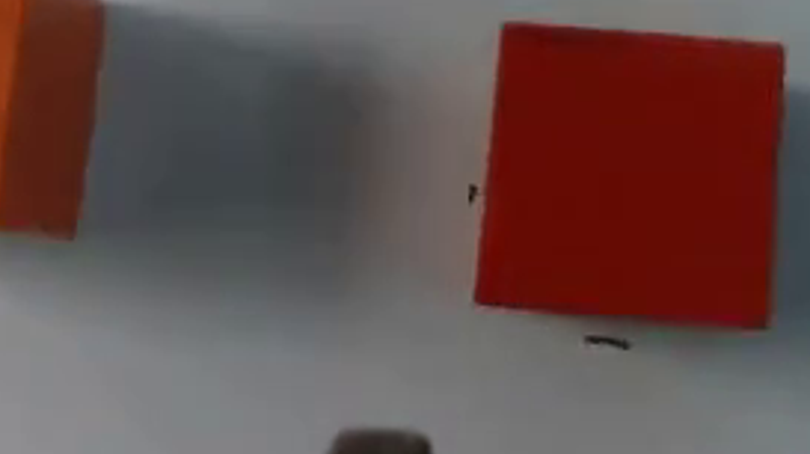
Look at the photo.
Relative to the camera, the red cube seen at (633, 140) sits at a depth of 31cm.
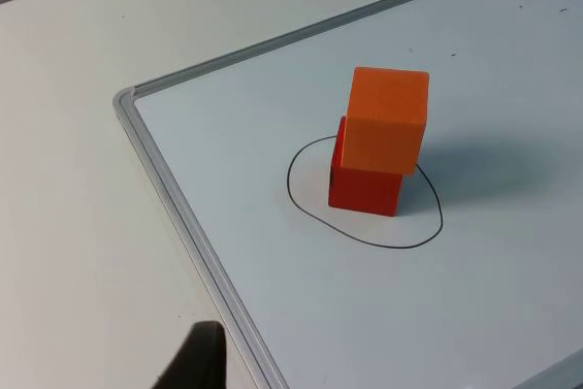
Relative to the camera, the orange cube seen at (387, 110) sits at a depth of 40cm.
